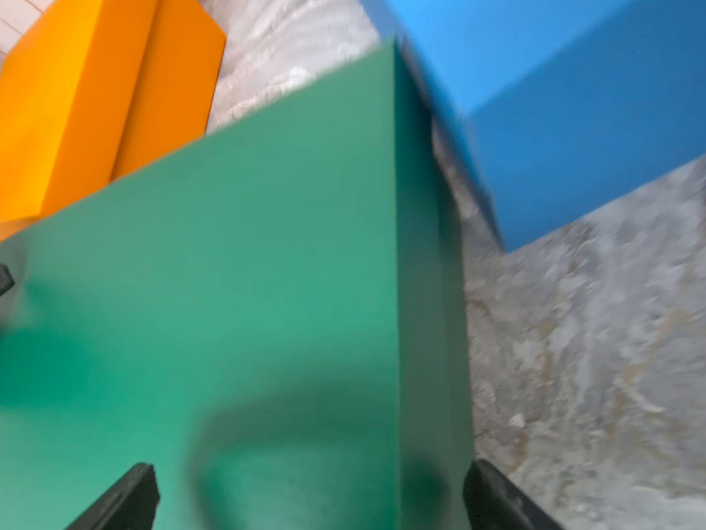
In 3D, how far are the fingertips from the orange box at pixel (x=103, y=96)?
Options: 67.7 cm | 15.6 cm | 7.5 cm | 32.5 cm
-> 32.5 cm
Quick check: fingertips to the blue box at pixel (x=587, y=85), along the approach axis, how far?
Options: 6.0 cm | 2.5 cm | 9.3 cm | 3.9 cm
-> 3.9 cm
Looking down from my wrist, is the blue box at pixel (x=587, y=85) off to my left?
Options: No | Yes
-> No
quick one: wrist camera frame, up or down for the fingers to point at the blue box at pixel (x=587, y=85)
Options: up | down
-> up
